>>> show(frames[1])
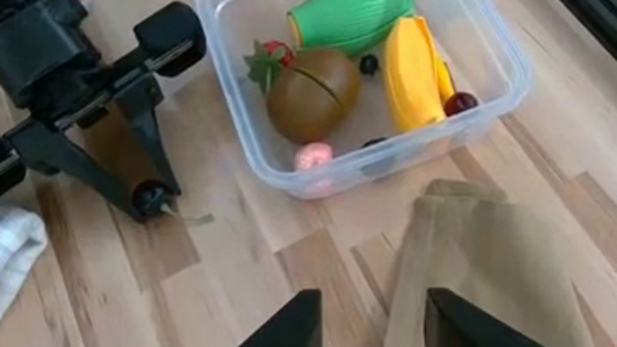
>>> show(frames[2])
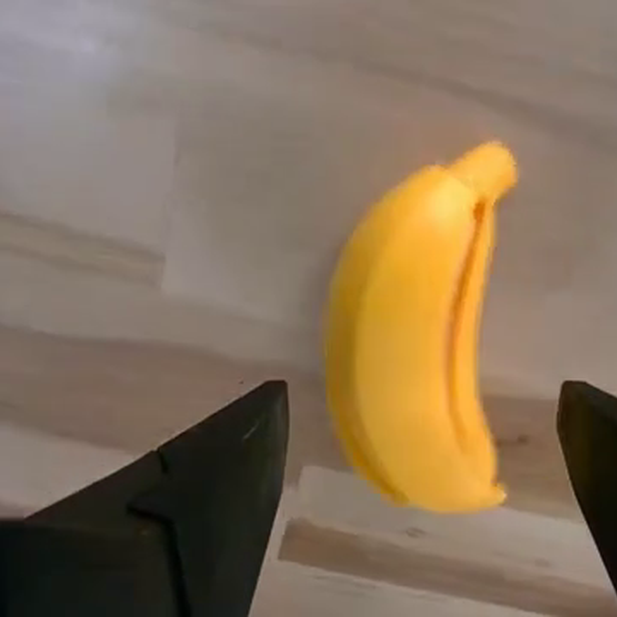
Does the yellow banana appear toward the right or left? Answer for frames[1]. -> right
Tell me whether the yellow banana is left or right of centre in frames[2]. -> right
